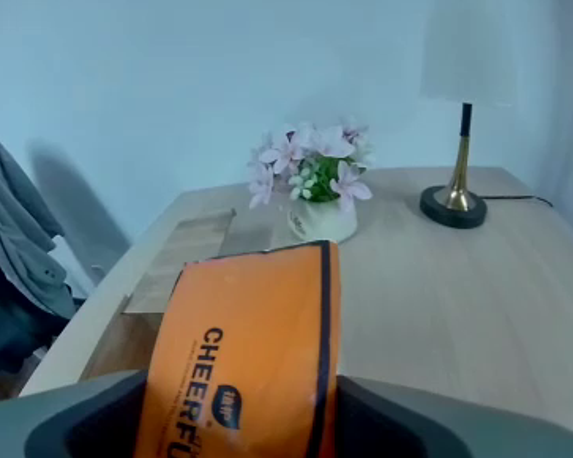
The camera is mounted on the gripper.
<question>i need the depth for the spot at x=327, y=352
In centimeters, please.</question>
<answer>8.7 cm</answer>
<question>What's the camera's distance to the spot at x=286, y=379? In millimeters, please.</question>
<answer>81 mm</answer>
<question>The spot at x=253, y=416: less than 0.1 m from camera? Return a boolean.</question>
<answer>true</answer>
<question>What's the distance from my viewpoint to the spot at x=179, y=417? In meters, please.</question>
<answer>0.069 m</answer>
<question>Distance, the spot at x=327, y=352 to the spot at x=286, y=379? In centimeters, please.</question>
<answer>1.9 cm</answer>
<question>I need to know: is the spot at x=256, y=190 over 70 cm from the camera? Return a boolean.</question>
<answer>false</answer>
